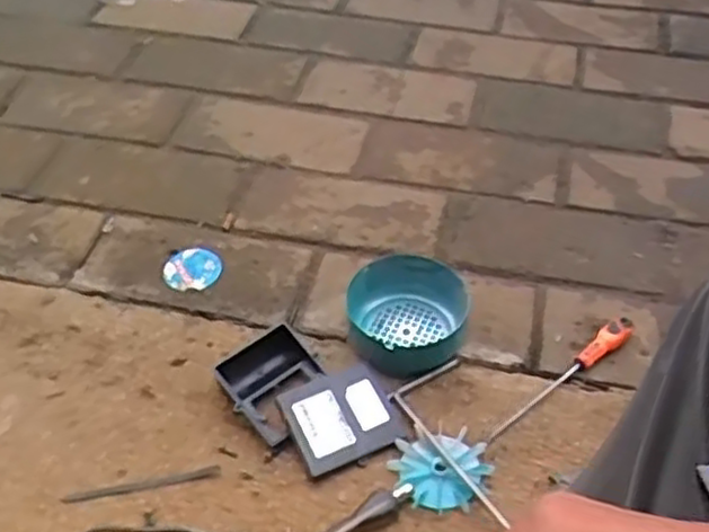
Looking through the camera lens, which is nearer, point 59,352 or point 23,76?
point 59,352

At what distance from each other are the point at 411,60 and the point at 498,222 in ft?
1.71

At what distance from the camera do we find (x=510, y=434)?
90.8 centimetres

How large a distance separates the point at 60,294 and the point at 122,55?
2.002 ft

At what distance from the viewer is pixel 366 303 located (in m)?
1.04

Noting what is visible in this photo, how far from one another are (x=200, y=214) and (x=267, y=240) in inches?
5.61

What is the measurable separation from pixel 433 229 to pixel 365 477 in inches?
16.34

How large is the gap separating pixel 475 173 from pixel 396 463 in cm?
55.7

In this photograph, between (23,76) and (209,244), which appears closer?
(209,244)

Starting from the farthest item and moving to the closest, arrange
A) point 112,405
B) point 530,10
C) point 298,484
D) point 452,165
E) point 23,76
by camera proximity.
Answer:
1. point 530,10
2. point 23,76
3. point 452,165
4. point 112,405
5. point 298,484

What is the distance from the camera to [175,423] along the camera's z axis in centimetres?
93.9

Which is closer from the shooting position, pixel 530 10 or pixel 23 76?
pixel 23 76

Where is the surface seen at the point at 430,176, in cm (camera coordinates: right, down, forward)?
(12.0, -14.2, 127.9)

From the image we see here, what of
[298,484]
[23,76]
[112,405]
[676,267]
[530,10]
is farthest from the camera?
[530,10]

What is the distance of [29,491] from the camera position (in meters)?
0.87

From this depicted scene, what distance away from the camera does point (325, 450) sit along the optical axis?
0.89 metres

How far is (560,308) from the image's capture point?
104.4 cm

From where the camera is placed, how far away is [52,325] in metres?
1.05

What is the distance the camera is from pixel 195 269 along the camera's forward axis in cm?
110.5

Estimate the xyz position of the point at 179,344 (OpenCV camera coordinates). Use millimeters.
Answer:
(-217, 97, 1016)

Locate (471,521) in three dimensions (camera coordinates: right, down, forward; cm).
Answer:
(12.1, 26.4, 83.3)

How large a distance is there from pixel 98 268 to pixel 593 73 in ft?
3.19

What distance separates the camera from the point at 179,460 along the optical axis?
2.945 ft
